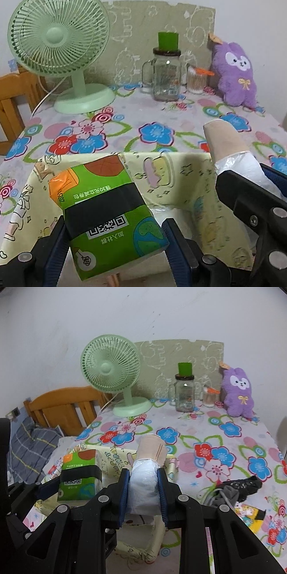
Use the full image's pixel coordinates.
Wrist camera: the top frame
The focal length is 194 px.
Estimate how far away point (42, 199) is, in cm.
19.6
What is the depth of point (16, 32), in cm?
28.9
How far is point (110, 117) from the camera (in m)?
0.447
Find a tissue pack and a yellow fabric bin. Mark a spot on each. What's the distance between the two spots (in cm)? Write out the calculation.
Tissue pack: pixel (110, 218), depth ≈ 10.6 cm
Yellow fabric bin: pixel (192, 176), depth ≈ 20.5 cm
Offset in the image plane ≈ 9.1 cm
Depth offset = 20.5 - 10.6 = 9.9 cm
Distance = √(offset in the image plane² + depth offset²) = √(9.1² + 9.9²) = 13.4 cm
